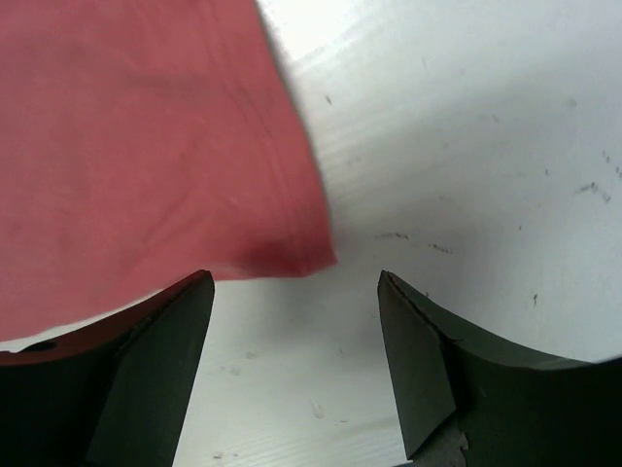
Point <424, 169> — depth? Roughly 16.1 cm.
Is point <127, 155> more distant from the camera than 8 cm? Yes.
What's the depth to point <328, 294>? It's about 18.8 cm away.
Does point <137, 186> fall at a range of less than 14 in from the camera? Yes.
